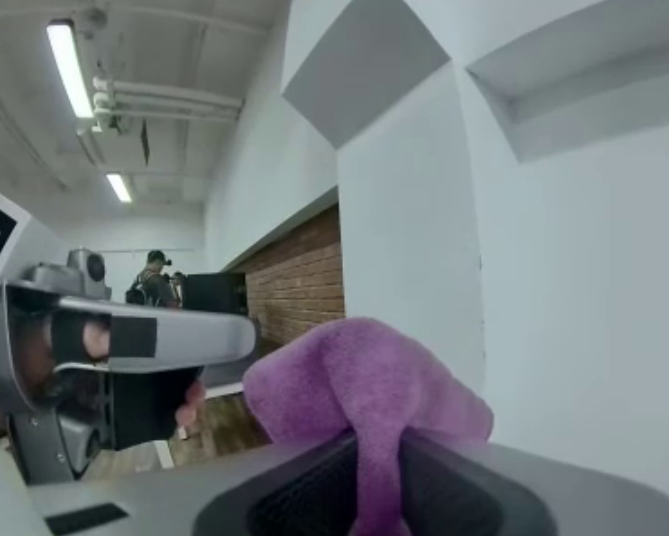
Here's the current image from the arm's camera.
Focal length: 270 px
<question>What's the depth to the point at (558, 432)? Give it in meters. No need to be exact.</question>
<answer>approx. 0.37 meters</answer>
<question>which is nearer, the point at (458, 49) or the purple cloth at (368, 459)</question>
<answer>the purple cloth at (368, 459)</answer>
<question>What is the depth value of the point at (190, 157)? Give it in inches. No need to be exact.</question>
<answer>approx. 134 inches</answer>
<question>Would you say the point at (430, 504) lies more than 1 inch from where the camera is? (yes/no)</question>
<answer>yes</answer>
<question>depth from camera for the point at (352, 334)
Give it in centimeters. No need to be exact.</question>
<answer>approx. 11 centimeters</answer>
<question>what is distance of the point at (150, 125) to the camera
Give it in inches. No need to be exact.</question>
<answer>approx. 104 inches</answer>
